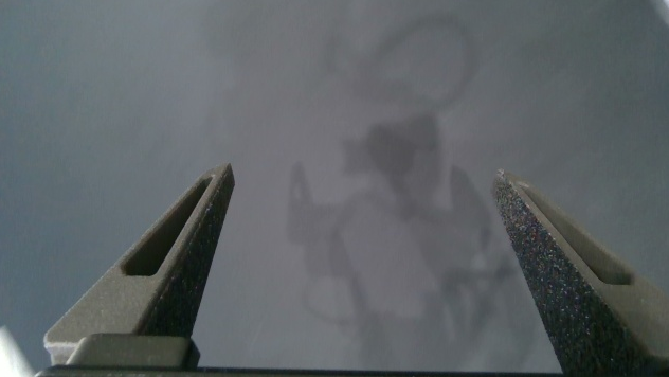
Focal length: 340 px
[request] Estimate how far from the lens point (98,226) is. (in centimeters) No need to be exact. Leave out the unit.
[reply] 26
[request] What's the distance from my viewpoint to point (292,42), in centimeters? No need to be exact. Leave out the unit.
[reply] 22
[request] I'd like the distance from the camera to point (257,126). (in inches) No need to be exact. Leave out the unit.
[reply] 9
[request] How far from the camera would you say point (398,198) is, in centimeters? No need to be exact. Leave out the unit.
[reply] 22
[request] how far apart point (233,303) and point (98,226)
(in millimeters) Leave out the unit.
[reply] 118
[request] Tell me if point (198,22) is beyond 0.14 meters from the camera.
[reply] yes
